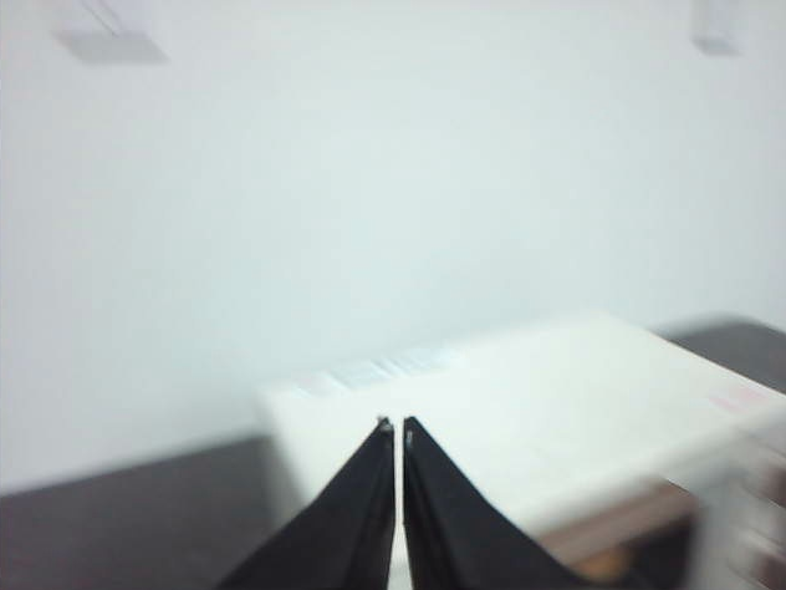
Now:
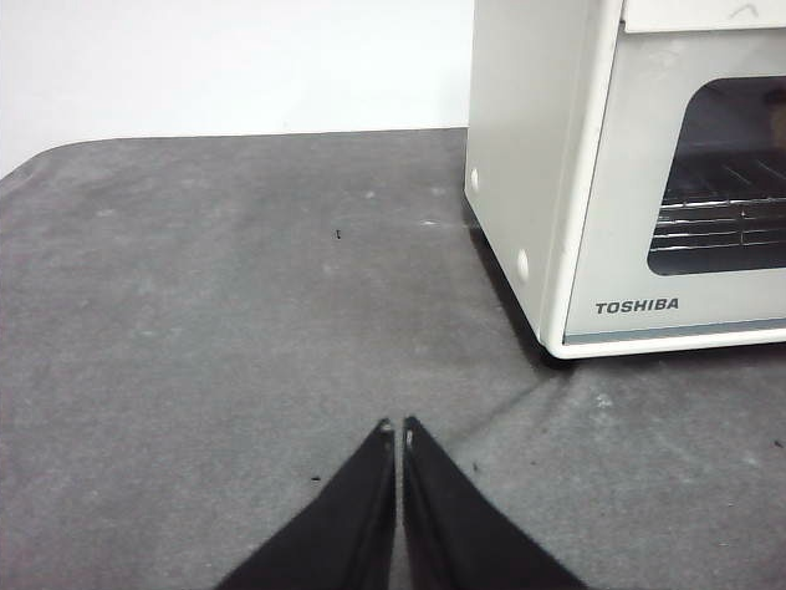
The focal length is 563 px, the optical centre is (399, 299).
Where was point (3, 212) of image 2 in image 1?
out of view
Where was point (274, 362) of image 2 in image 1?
out of view
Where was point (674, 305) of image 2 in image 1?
out of view
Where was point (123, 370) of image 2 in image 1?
out of view
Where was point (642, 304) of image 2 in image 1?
out of view
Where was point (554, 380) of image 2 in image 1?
out of view
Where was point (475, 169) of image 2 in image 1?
hidden
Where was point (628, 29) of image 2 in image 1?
out of view
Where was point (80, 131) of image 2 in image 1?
out of view
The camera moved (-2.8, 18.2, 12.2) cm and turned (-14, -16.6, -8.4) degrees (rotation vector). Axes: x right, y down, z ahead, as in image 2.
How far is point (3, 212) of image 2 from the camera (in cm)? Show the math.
Same point in image 1: out of view, so can't triangulate
Estimated depth ≈ 51.0 cm
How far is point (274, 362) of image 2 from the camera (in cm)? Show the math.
Same point in image 1: out of view, so can't triangulate
Estimated depth ≈ 32.6 cm
